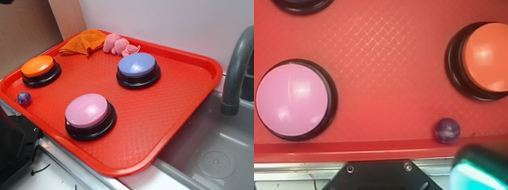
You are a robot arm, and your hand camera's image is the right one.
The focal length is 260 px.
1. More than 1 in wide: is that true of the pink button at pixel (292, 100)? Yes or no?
Yes
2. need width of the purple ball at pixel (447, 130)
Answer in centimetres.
Best guess: 2.6 cm.
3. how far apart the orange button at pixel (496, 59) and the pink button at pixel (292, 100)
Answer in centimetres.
~19.7 cm
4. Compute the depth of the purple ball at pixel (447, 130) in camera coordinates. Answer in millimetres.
Its depth is about 254 mm.
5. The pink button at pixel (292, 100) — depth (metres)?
The camera is 0.230 m from the pink button at pixel (292, 100).
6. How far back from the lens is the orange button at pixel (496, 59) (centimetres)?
Approximately 24.6 cm.
